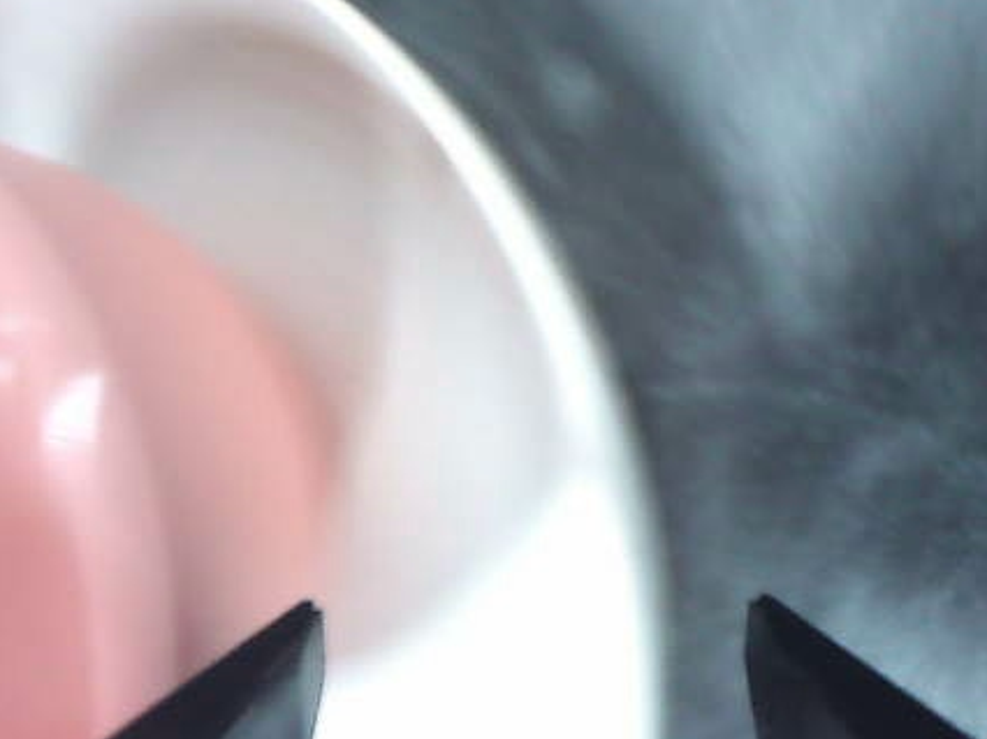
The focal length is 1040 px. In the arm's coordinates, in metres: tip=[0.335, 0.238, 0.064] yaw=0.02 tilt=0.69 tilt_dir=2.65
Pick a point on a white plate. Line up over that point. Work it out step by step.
White plate: pixel (112, 33)
Spot straight below the gripper: (667, 582)
Offset right in the image ≈ -0.116 m
Offset up in the image ≈ 0.091 m
Image right, in the arm's axes = (cos(yaw), sin(yaw)) = (cos(0.02), sin(0.02)) = (1.000, 0.020)
Image up, in the arm's axes = (-sin(yaw), cos(yaw)) = (-0.020, 1.000)
Move = offset right × image right + offset up × image up = -0.116 × (1.000, 0.020) + 0.091 × (-0.020, 1.000) = (-0.118, 0.089) m
Target = tip + move = (0.335, 0.238) + (-0.118, 0.089) = (0.217, 0.327) m
Length of the move = √((-0.118)² + 0.089²) = 0.148 m
Lined up before moving (within 0.02 m)? 0.148 ≥ 0.02, so no
